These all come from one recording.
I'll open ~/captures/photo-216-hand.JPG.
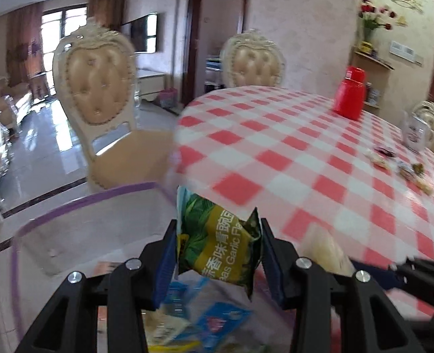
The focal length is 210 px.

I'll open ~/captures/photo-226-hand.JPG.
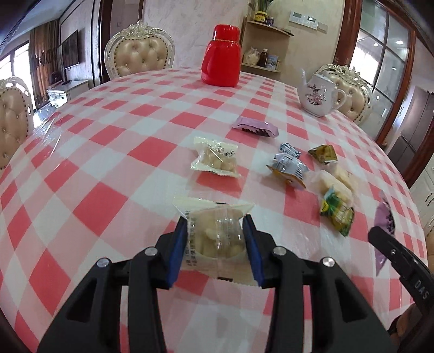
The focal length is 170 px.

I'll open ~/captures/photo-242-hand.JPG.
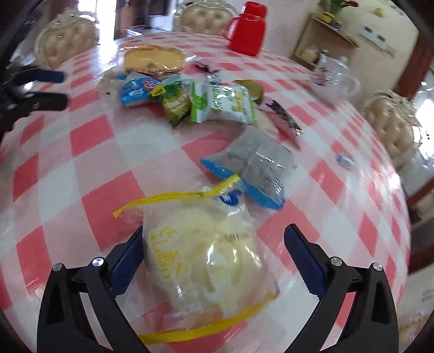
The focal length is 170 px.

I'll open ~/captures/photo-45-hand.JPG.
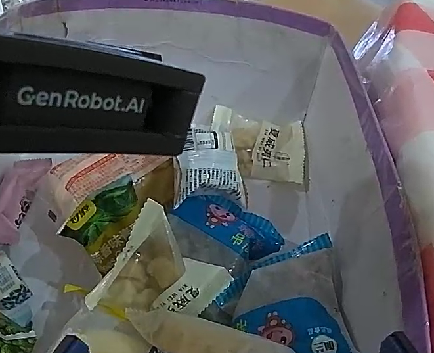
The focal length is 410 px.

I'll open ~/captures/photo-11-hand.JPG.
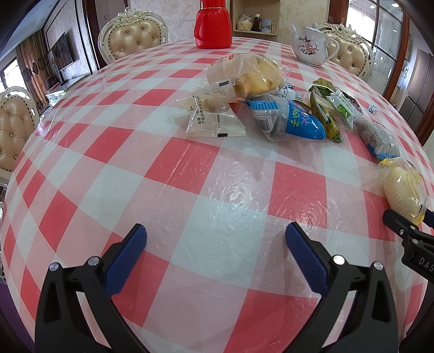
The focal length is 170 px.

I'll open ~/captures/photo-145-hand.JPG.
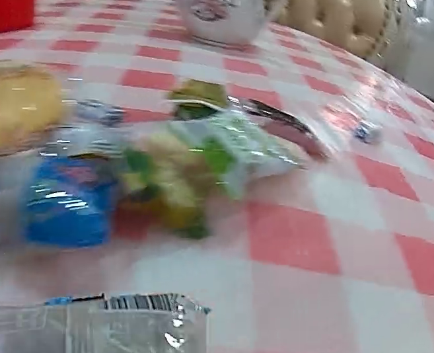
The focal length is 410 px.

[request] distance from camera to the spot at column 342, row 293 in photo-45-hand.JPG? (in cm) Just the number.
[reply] 21.9
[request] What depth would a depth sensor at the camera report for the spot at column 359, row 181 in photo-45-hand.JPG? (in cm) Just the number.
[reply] 22.1
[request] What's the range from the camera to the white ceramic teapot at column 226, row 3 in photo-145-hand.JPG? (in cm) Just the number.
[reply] 54.8
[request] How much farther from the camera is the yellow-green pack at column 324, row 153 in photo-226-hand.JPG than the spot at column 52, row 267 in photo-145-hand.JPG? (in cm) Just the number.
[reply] 7.5
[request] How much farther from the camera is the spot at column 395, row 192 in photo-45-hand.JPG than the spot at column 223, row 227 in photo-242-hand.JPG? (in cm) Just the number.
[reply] 9.6
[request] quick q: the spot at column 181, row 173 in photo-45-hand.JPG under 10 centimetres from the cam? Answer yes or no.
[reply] No.
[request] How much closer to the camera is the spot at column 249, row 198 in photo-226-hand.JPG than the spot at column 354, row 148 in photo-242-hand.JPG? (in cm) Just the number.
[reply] 8.6
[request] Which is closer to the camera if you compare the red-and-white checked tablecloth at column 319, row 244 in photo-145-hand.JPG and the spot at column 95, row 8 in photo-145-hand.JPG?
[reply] red-and-white checked tablecloth at column 319, row 244 in photo-145-hand.JPG
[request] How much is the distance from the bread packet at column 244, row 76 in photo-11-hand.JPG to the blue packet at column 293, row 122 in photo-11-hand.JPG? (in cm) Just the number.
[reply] 6.5
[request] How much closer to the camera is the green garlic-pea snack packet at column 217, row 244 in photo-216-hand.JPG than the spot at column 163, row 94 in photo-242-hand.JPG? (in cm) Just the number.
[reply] 6.4
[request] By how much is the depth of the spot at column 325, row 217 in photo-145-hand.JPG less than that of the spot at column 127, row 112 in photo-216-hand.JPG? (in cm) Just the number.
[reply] 74.9
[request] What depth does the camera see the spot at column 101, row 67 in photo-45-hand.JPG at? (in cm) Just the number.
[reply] 7.0
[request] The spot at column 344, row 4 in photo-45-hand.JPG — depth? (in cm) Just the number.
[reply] 92.0
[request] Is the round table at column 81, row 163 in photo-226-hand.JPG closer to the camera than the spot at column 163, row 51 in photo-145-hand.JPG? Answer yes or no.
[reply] Yes.
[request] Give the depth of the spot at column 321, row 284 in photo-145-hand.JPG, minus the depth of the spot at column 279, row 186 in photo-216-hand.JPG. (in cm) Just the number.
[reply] -9.2
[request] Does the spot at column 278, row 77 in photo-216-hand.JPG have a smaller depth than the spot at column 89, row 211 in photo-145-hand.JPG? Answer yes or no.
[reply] No.
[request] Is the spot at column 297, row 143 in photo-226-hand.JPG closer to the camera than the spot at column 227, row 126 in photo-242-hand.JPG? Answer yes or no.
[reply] No.
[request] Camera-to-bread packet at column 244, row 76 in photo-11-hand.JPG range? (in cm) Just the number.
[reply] 13.8
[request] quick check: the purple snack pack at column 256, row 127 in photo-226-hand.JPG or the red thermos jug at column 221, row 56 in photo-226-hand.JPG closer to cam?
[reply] purple snack pack
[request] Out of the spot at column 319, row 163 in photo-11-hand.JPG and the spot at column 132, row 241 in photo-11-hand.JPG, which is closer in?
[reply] spot at column 132, row 241 in photo-11-hand.JPG
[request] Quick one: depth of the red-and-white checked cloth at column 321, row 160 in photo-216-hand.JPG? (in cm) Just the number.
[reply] 37.9
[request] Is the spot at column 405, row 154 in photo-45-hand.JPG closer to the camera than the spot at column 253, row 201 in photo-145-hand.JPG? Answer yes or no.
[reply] Yes.
